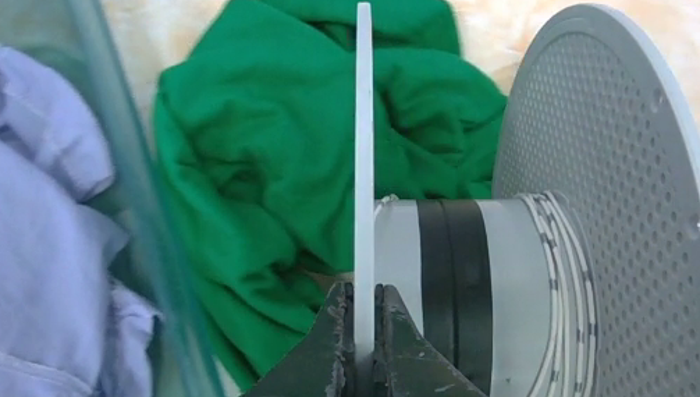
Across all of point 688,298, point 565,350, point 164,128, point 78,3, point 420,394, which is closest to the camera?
point 420,394

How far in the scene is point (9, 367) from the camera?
10.43 inches

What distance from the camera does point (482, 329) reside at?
0.16 m

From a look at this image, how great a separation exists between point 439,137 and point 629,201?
0.18m

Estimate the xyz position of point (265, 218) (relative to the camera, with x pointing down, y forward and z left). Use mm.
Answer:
(9, 277, 39)

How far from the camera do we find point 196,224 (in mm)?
264

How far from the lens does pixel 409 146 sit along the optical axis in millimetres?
306

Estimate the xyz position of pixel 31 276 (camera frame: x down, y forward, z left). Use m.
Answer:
(0.037, 0.283, 0.149)

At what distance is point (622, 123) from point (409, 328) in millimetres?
74

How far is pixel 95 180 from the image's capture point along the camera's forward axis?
0.32m

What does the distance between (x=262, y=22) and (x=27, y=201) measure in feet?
0.47

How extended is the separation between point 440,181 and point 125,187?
14.7cm

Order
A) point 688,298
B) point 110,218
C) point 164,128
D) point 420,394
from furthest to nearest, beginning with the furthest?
1. point 110,218
2. point 164,128
3. point 688,298
4. point 420,394

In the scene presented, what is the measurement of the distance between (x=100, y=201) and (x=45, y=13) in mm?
117

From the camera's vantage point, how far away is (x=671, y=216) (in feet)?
0.39

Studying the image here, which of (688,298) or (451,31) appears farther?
(451,31)

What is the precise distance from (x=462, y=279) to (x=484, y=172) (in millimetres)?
171

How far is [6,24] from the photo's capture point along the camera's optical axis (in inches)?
14.12

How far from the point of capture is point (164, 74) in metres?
0.28

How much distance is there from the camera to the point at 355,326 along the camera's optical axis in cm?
10.7

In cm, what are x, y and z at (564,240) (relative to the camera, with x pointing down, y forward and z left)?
(1.2, 16.3, -5.9)

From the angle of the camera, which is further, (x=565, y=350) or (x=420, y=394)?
(x=565, y=350)

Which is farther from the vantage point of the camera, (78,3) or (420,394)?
(78,3)
